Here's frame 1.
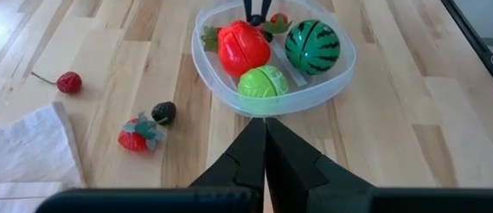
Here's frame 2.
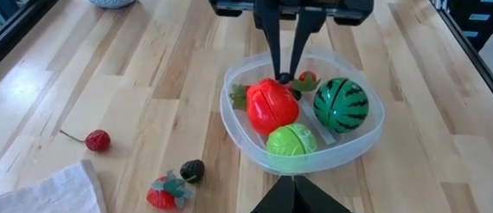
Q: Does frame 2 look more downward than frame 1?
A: no
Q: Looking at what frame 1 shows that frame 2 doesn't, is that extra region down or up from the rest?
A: down
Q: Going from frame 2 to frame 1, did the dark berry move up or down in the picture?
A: up
